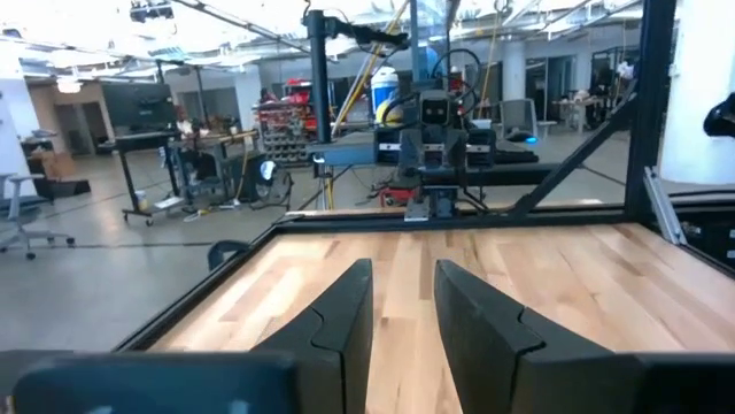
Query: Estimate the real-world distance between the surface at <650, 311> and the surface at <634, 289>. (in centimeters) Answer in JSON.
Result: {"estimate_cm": 4.7}
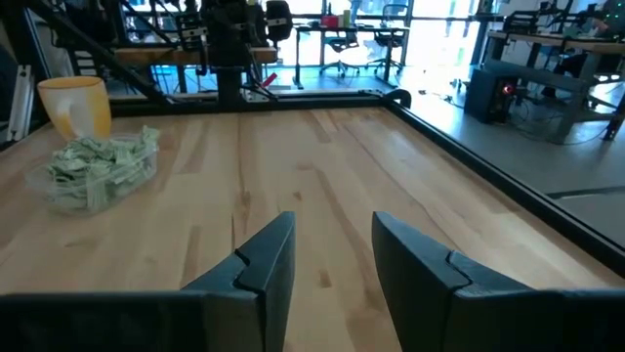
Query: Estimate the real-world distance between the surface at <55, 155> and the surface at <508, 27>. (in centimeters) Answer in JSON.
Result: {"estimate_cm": 394.3}
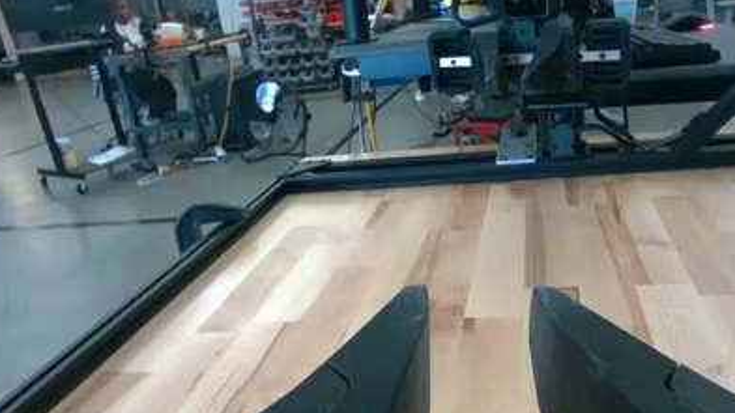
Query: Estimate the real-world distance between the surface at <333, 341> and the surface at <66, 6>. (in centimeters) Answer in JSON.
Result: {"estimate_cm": 361.1}
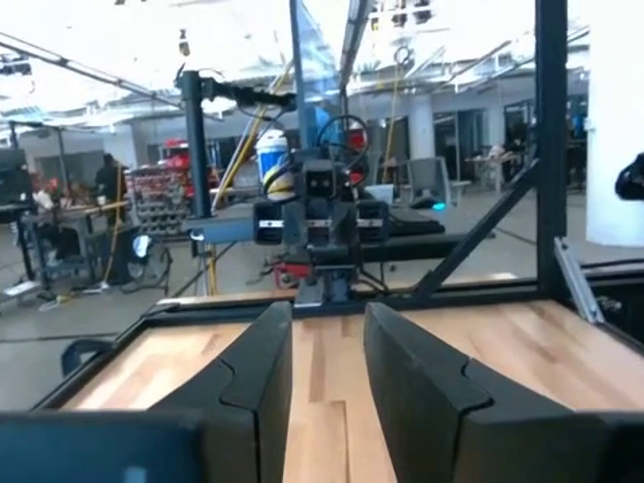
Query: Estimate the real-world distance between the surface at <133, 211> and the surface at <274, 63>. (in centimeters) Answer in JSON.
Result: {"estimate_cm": 186.5}
